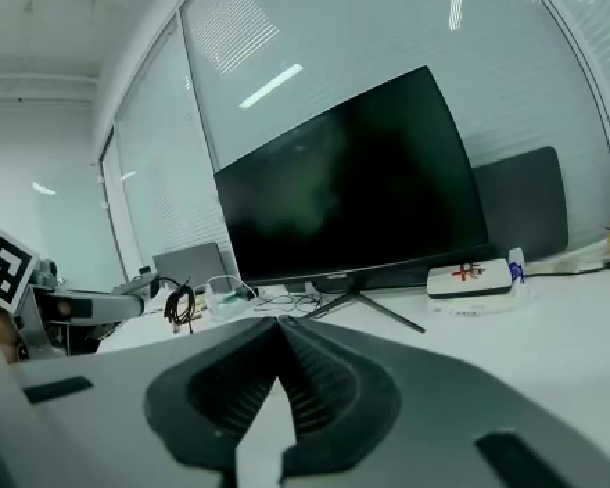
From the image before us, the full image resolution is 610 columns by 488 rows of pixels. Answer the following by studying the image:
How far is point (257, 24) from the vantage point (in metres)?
0.52

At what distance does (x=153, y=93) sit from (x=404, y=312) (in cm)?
165.1

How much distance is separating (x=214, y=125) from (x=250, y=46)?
0.35 metres

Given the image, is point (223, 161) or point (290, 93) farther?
point (223, 161)

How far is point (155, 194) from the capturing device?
42.72 inches

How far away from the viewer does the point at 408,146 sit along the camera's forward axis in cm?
35.1

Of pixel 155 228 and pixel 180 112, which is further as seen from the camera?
pixel 155 228

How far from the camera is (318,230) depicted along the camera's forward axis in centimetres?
47.2

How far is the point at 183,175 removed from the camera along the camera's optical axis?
2.941 ft

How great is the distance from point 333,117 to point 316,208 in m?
0.20

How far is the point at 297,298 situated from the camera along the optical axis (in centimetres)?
66.7

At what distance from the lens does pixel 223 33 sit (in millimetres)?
589

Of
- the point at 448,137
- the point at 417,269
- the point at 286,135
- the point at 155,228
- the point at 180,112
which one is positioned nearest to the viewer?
the point at 448,137

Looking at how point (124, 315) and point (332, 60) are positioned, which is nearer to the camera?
point (124, 315)

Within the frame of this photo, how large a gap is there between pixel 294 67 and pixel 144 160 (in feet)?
3.87

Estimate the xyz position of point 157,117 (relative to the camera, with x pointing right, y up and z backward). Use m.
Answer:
(-0.870, 0.743, -0.921)

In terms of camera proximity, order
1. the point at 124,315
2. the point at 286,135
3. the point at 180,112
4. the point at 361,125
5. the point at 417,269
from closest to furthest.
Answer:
1. the point at 124,315
2. the point at 361,125
3. the point at 286,135
4. the point at 417,269
5. the point at 180,112

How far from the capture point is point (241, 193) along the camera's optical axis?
0.55 meters

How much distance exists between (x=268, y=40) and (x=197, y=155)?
22.25 inches

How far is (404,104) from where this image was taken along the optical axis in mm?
333

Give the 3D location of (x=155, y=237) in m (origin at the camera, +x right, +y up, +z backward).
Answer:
(-0.997, 0.019, -1.207)

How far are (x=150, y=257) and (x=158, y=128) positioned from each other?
941 mm

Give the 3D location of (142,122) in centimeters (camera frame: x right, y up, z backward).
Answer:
(-110.4, 81.1, -102.7)
